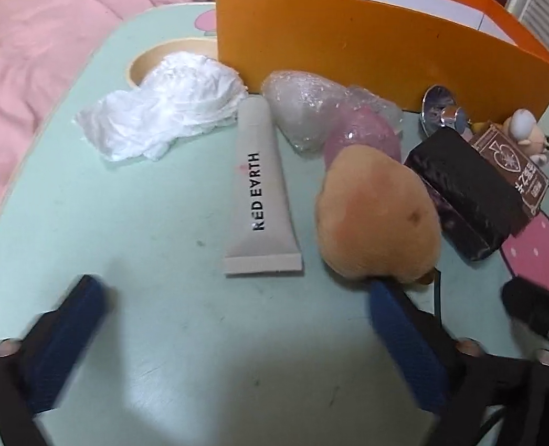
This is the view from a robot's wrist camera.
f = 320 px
Which is closest to the camera between the surface at <240, 373> and the surface at <467, 33>?
Options: the surface at <240, 373> | the surface at <467, 33>
the surface at <240, 373>
Which is closest to the camera between the surface at <339, 215> and the surface at <256, 34>?
Options: the surface at <339, 215> | the surface at <256, 34>
the surface at <339, 215>
Which is closest to the camera between the surface at <168, 171> and the surface at <316, 283>?
Options: the surface at <316, 283> | the surface at <168, 171>
the surface at <316, 283>
So how far away from us is the surface at <356, 358> in this picture?
Options: 6.2 centimeters | 11.1 centimeters
11.1 centimeters
How far is the surface at <168, 171> from the surface at <467, 33>?
Options: 9.4 centimeters | 17.9 centimeters
17.9 centimeters
How far is the surface at <240, 373> located from the surface at <316, 283>?
Options: 2.2 centimeters | 4.5 centimeters
4.5 centimeters
